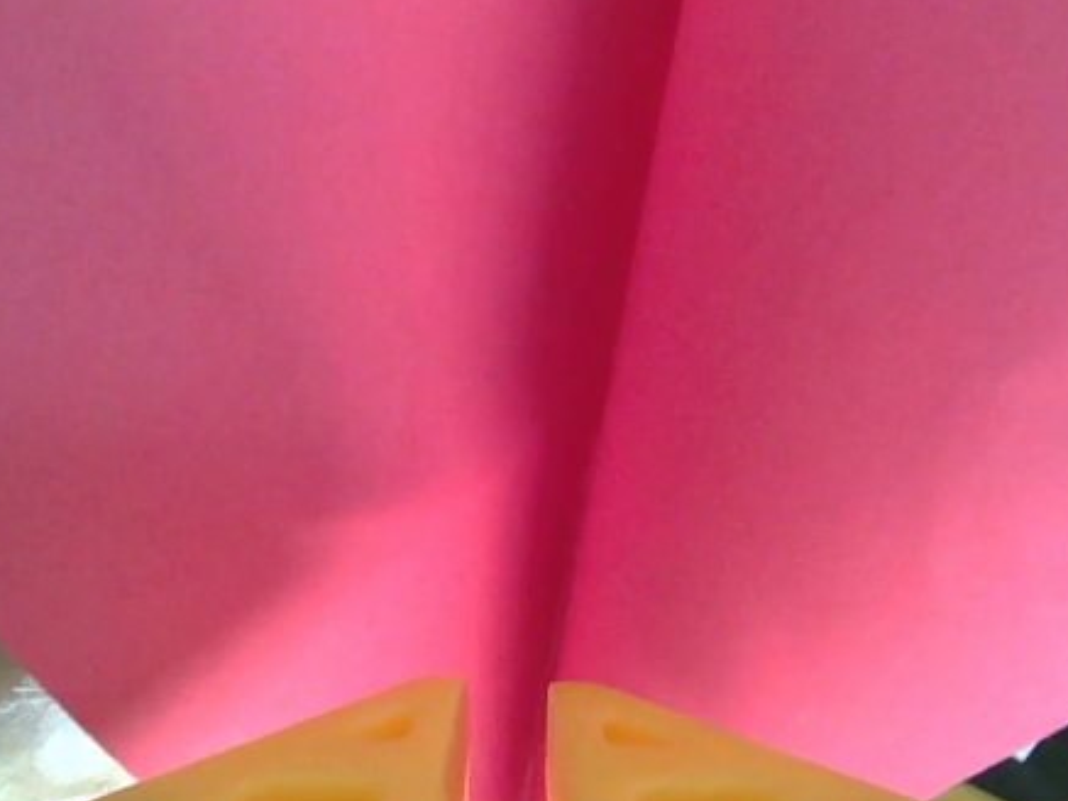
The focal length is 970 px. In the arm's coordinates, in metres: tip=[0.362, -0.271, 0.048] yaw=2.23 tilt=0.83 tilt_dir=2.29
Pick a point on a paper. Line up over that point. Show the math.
Paper: pixel (226, 221)
Going straight down, the gripper lands at: (433, 672)
Error right in the picture ≈ -0.012 m
Error up in the picture ≈ 0.048 m
Picture right, in the arm's axes = (cos(yaw), sin(yaw)) = (cos(2.23), sin(2.23)) = (-0.612, 0.790)
Picture up, in the arm's axes = (-sin(yaw), cos(yaw)) = (-0.790, -0.612)
Move = error right · picture right + error up · picture up = -0.012 · (-0.612, 0.790) + 0.048 · (-0.790, -0.612) = (-0.031, -0.039) m
New position = tip + move = (0.362, -0.271) + (-0.031, -0.039) = (0.331, -0.310) m
Length of the move = √((-0.031)² + (-0.039)²) = 0.050 m
Lined up already (within 0.02 m)? 0.050 ≥ 0.02, so no
